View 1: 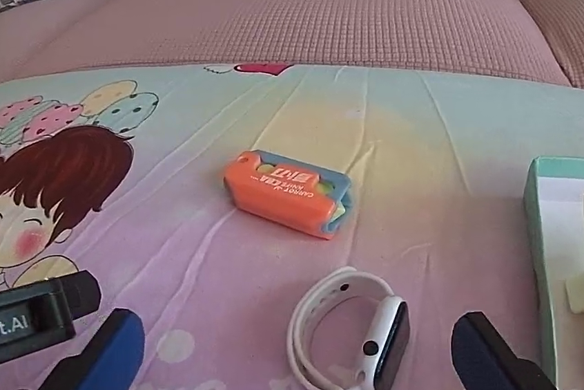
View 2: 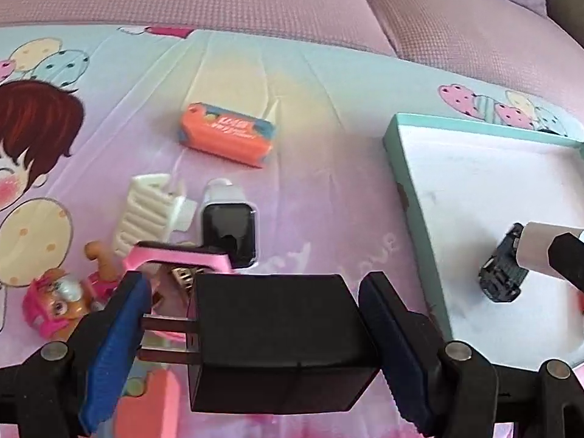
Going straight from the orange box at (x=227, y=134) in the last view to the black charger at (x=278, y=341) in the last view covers 19.0cm.
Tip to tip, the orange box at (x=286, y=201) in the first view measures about 7.2cm.
